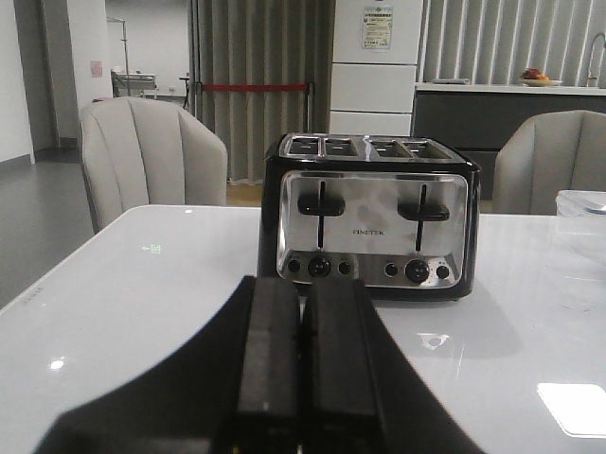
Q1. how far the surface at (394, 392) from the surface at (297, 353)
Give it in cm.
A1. 2.1

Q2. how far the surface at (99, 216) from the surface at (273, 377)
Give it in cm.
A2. 149.8

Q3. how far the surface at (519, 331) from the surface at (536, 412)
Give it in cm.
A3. 13.6

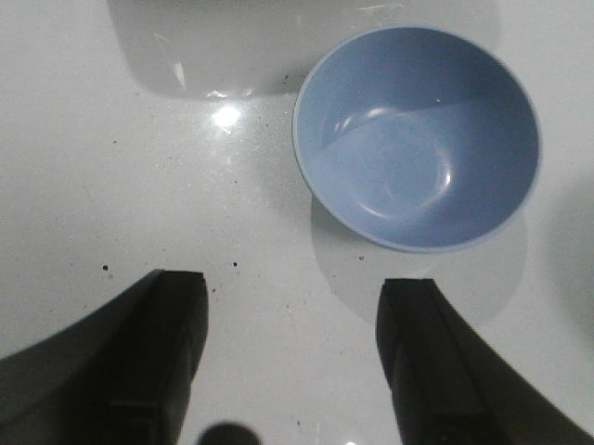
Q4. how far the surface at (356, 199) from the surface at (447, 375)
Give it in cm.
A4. 21.7

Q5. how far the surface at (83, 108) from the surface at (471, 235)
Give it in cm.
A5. 26.1

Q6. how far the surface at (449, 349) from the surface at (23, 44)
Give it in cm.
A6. 36.1

